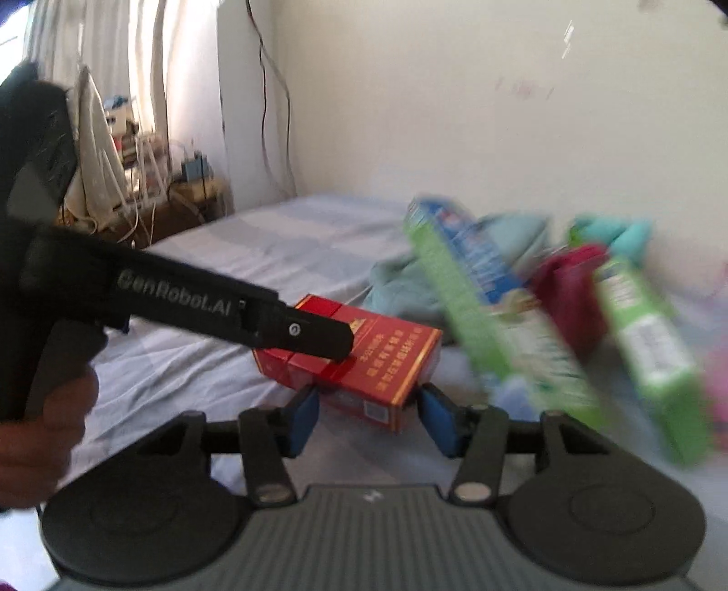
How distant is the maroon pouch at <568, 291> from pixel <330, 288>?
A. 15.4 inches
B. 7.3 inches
B. 7.3 inches
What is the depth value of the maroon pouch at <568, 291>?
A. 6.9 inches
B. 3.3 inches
A. 6.9 inches
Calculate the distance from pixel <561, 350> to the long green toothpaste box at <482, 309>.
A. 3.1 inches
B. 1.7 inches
B. 1.7 inches
